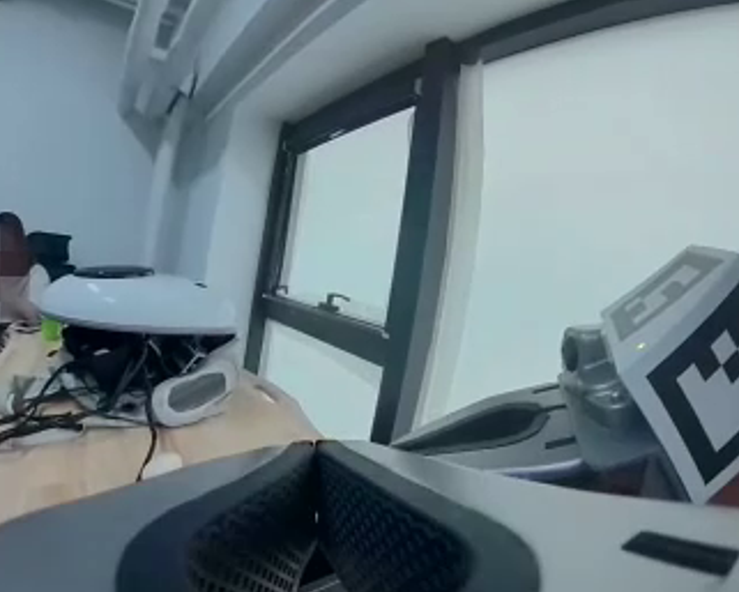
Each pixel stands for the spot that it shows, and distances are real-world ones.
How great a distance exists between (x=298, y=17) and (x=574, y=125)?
98.0cm

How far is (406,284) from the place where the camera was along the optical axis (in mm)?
933

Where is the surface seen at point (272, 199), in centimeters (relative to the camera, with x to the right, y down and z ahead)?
(-45.5, -46.7, 157.9)

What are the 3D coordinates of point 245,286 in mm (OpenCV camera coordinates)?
(-580, -41, 1557)

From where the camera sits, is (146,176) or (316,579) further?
(146,176)

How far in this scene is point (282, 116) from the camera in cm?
148.5

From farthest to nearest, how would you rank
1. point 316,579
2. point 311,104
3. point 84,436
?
point 311,104, point 84,436, point 316,579

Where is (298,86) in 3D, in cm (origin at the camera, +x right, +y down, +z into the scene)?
(-25.4, -81.5, 119.6)

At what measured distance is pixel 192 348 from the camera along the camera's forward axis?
2.106 feet

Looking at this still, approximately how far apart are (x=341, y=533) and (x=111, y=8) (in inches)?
120.29

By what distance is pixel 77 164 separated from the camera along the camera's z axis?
165.6cm

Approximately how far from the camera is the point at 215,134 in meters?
1.565

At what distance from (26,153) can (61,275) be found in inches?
36.22

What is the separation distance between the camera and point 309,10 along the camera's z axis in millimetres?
962

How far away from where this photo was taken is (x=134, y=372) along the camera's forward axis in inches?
21.40

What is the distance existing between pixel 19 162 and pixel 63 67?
703mm

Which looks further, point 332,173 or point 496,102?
point 332,173

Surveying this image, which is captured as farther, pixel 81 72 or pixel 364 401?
pixel 81 72

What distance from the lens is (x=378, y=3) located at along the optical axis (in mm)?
738

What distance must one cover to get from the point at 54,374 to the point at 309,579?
644 mm

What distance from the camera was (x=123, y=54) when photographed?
169.3 cm

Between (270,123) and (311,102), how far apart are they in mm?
304

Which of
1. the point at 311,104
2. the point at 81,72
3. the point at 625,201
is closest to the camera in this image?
the point at 625,201
